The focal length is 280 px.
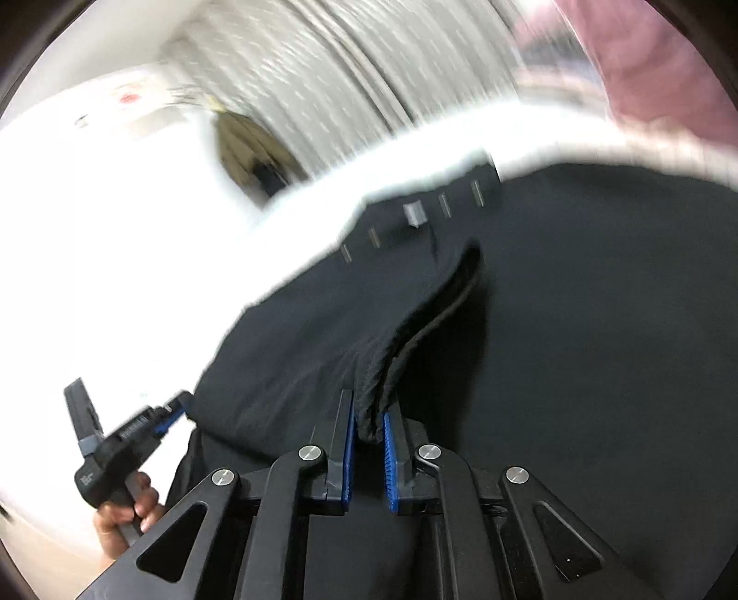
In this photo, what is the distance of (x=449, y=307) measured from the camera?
137 millimetres

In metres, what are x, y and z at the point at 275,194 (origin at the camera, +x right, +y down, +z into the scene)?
(-0.802, -1.105, 2.186)

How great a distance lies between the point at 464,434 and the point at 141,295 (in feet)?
5.64

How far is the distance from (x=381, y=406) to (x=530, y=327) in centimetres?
10.9

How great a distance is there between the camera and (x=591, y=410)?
103mm

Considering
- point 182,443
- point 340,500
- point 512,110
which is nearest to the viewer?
point 340,500

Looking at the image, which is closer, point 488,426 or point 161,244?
point 488,426

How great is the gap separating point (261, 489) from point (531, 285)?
0.626ft

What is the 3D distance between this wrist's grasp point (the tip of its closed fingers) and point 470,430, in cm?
5.5

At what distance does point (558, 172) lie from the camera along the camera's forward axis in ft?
0.74

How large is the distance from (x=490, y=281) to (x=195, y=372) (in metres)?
0.47

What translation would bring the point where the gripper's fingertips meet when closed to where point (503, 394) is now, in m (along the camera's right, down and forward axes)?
(0.071, 0.002, 0.009)

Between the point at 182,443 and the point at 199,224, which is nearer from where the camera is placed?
the point at 182,443

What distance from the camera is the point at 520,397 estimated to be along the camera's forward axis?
131 millimetres

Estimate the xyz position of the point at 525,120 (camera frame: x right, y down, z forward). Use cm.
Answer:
(32.5, -42.0, 41.5)

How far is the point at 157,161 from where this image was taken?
1376 mm

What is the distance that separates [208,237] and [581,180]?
6.730 ft

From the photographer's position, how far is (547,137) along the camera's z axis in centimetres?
30.5

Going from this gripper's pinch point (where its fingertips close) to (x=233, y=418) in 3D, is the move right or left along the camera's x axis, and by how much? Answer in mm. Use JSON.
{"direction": "left", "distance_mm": 109}

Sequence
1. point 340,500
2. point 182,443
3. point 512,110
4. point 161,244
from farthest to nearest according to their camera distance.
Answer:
1. point 161,244
2. point 512,110
3. point 182,443
4. point 340,500

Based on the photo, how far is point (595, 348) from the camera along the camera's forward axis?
12.0 centimetres

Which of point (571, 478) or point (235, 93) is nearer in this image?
point (571, 478)

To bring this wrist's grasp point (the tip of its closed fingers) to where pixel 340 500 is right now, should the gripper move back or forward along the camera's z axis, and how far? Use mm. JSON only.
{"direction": "back", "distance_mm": 66}

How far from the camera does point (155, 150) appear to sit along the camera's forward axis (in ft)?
4.44

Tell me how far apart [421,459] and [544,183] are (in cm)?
29.8

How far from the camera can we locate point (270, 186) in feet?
6.97

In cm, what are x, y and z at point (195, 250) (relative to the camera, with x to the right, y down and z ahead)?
(-113.8, -47.8, 159.5)
